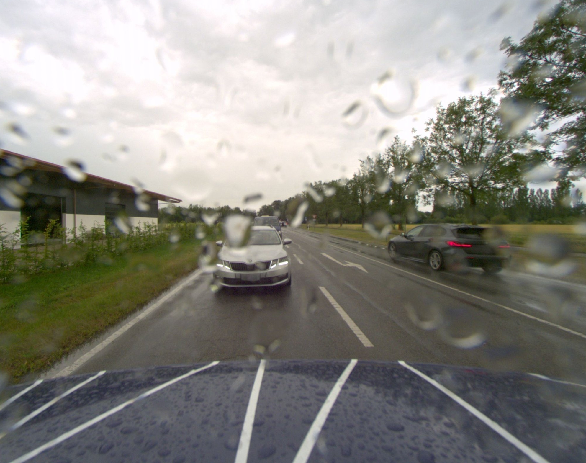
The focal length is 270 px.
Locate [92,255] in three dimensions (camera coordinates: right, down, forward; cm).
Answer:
(-831, 99, 1024)

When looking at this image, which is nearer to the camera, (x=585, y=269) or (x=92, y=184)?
(x=585, y=269)

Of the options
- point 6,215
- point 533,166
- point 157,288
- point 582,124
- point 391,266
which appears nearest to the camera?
point 157,288

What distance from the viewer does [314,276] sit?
8.20 metres

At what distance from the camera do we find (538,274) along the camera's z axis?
634 centimetres

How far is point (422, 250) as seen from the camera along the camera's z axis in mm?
9063

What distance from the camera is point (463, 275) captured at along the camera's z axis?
739 centimetres

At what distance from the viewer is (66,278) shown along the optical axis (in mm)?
8443

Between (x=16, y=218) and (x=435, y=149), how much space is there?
38908 millimetres

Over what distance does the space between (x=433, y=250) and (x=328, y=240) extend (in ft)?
46.7

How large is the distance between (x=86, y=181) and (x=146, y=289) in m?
32.8

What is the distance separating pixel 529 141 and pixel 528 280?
76.8ft

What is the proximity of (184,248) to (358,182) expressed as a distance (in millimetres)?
35310

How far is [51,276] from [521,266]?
528 inches

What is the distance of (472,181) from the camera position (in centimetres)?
2457

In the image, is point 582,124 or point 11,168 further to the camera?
point 11,168

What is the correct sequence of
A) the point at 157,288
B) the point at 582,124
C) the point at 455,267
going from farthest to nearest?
the point at 582,124 → the point at 455,267 → the point at 157,288

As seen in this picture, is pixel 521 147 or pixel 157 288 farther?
pixel 521 147

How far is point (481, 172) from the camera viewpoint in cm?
2307

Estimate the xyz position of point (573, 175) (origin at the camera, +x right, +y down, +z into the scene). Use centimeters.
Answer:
(1560, -320, 1696)

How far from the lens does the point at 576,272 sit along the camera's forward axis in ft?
32.7

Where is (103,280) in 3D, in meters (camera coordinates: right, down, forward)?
(-6.80, 1.76, 8.91)

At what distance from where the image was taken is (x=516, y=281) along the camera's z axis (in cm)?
642
